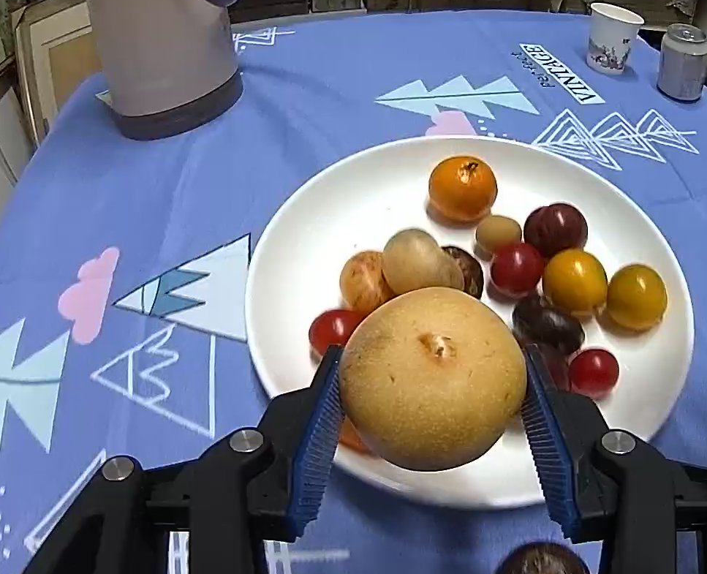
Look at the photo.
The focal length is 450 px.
What's the spatial distance between pixel x=153, y=202 and pixel x=159, y=495 (inches)? Use a full sentence.
As the crow flies, pixel x=153, y=202 to pixel x=159, y=495 is 13.2 inches.
Is a white plate visible?
yes
Can you see the paper cup?
yes
Locate the cloth and estimate the distance from the camera (inches).
x=139, y=198, 14.3 inches
